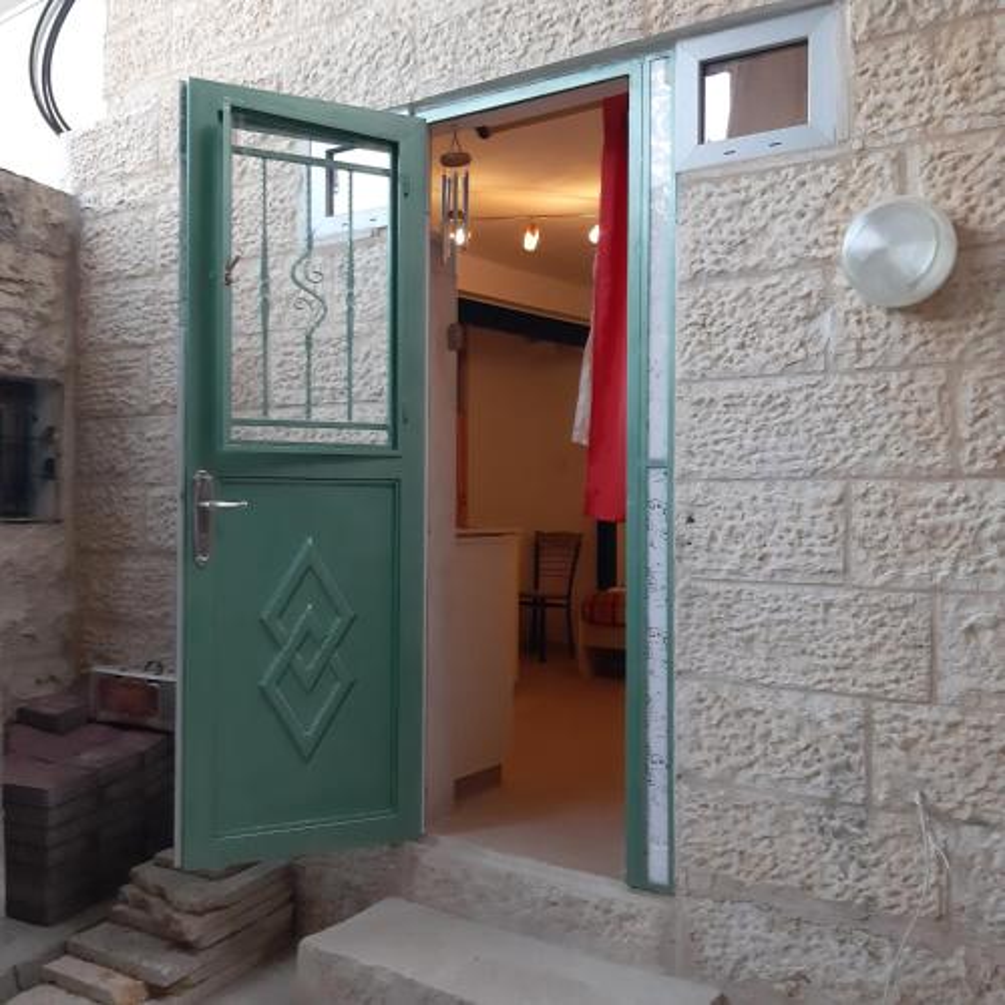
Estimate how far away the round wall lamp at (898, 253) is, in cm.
209.2
